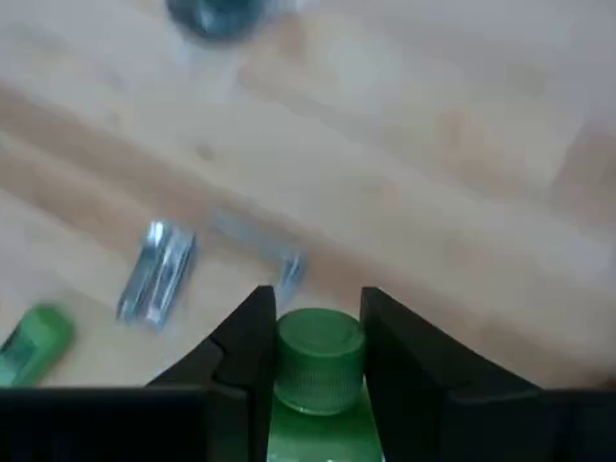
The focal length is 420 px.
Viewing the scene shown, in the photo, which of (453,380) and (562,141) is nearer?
(453,380)

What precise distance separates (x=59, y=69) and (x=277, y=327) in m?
0.316

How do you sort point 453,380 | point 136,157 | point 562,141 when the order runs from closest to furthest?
point 453,380, point 562,141, point 136,157

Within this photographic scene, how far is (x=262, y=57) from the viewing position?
0.924 feet

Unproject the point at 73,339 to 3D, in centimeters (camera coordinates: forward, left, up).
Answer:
(32.5, 19.1, -8.8)

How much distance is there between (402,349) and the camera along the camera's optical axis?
7.5cm

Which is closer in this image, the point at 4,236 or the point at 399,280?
the point at 399,280

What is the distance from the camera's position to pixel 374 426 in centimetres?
9.2

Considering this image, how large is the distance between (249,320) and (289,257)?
0.679 ft

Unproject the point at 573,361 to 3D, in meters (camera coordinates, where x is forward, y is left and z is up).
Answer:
(0.270, -0.165, -0.082)

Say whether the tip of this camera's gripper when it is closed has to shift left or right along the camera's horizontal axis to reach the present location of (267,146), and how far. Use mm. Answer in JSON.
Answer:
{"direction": "left", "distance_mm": 31}

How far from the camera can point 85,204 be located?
312 millimetres

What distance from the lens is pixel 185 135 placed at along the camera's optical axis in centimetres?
29.5

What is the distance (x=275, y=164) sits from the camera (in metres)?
0.288

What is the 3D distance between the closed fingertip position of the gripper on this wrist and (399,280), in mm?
182

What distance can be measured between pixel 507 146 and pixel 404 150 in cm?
6.1

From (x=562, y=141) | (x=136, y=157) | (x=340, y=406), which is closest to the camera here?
(x=340, y=406)

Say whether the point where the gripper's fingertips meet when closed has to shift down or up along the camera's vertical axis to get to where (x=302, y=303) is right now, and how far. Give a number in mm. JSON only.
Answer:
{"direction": "down", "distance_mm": 32}

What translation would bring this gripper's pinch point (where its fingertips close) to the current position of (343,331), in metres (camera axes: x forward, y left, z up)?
(-0.016, -0.005, -0.003)

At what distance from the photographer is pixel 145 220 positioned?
1.002 feet

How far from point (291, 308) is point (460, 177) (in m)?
0.141

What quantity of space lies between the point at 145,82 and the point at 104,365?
0.222 metres

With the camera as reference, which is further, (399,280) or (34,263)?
(34,263)

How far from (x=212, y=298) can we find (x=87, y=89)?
0.601 ft

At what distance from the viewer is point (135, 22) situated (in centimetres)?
29.2

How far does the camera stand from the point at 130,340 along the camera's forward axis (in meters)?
0.317

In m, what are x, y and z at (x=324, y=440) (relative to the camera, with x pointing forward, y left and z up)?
(0.088, -0.003, -0.045)
